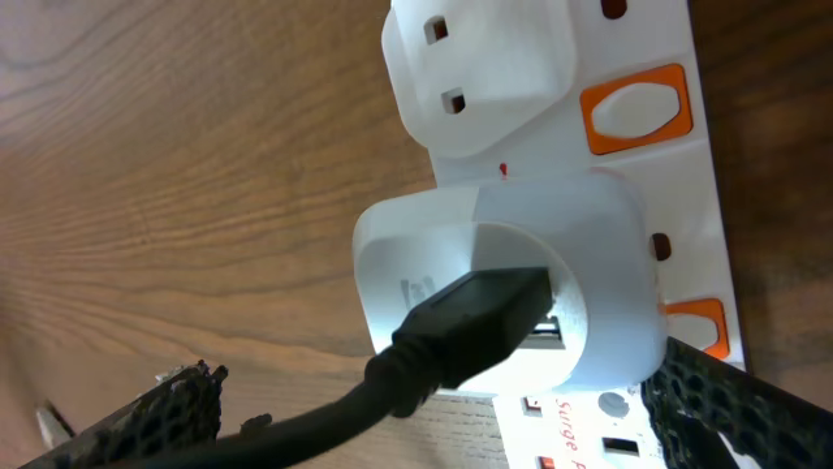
Q: fingertip offset to the white adapter at pixel (562, 226) in gripper frame?
=> 2.8 centimetres right, then 4.0 centimetres up, then 0.0 centimetres back.
